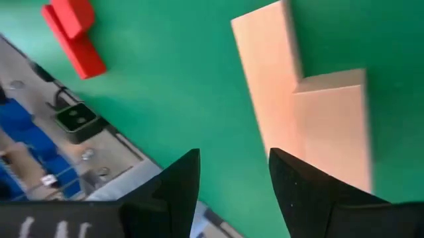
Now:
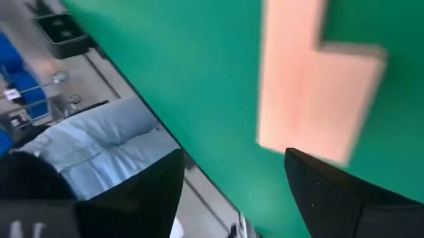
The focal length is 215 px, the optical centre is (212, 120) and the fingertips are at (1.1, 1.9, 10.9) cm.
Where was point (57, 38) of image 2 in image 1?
[73, 126]
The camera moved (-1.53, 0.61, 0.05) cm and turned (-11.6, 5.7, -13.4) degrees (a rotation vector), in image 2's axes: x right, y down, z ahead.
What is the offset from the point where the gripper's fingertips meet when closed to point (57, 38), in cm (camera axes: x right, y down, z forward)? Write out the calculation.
Same point in image 1: (73, 126)
Lens distortion: small, but there's too little parallax to triangulate reliably
Depth by eye ~ 25.3 cm
Right of the camera ~ -18.6 cm
Down from the camera ~ -9.9 cm
Offset = (right, down, depth) - fingertips = (-18.6, -9.9, 25.3) - (1.1, 1.9, 10.9) = (-19.7, -11.8, 14.4) cm
Between the fingers? no
